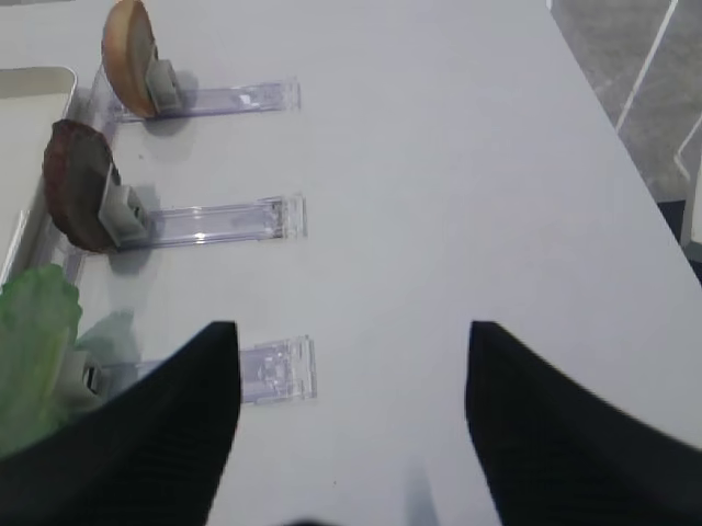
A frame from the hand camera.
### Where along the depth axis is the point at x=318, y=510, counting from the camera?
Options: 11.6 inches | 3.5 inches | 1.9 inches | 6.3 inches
11.6 inches

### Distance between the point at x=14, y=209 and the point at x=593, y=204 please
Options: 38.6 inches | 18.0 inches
18.0 inches

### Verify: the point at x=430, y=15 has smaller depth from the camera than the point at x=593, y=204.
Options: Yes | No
No

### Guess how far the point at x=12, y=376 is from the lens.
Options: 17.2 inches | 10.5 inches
10.5 inches

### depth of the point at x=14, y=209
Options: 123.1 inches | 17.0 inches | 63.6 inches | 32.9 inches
17.0 inches

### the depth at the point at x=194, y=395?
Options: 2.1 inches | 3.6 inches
3.6 inches

